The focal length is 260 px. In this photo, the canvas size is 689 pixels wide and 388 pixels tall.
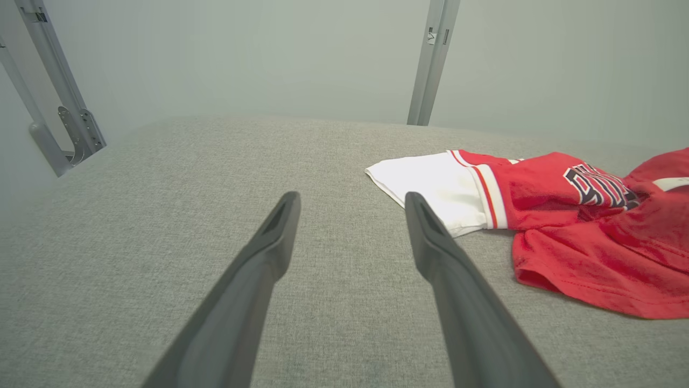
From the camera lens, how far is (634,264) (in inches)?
7.93

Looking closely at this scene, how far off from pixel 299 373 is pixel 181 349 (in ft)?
0.425

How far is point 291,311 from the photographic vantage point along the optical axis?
0.181 m

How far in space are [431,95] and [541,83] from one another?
307mm

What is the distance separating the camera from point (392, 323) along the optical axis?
0.179 meters

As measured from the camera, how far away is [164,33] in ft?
2.142

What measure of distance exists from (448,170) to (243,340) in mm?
272

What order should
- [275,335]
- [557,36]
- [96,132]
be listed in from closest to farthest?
[275,335]
[557,36]
[96,132]

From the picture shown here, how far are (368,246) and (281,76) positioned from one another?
63.2cm

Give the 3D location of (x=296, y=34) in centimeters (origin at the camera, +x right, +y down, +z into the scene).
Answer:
(-11.8, -38.2, 65.3)

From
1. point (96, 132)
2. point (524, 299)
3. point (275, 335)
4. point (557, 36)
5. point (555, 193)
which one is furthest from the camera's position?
point (96, 132)

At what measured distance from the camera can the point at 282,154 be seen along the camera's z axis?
1.111 feet

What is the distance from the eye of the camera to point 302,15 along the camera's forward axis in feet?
2.066

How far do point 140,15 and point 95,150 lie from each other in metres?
0.492

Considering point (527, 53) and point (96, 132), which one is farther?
point (96, 132)

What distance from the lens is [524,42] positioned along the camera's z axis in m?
0.662

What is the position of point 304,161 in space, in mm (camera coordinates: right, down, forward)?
(-48, -30, 325)

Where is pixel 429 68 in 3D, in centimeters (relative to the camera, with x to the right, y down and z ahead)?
(23.4, -31.9, 70.8)

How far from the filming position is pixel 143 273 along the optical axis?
195 mm

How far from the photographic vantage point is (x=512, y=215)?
23.3 centimetres

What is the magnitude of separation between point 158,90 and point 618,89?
1333 millimetres

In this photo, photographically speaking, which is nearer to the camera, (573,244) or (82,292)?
(82,292)
